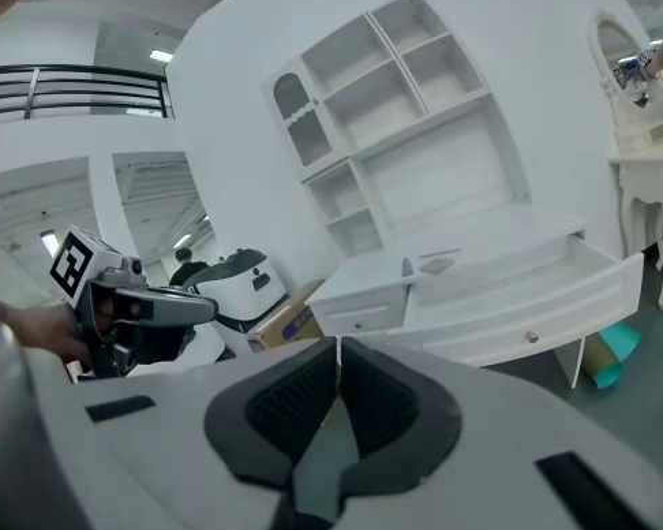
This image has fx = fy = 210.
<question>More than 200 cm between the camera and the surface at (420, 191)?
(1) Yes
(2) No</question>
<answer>2</answer>
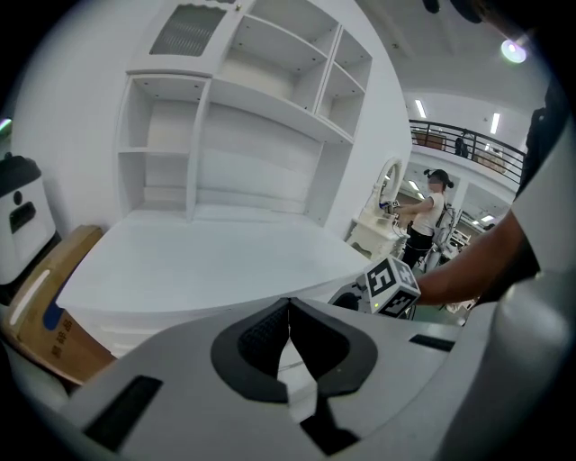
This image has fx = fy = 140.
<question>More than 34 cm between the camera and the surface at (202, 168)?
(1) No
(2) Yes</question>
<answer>2</answer>
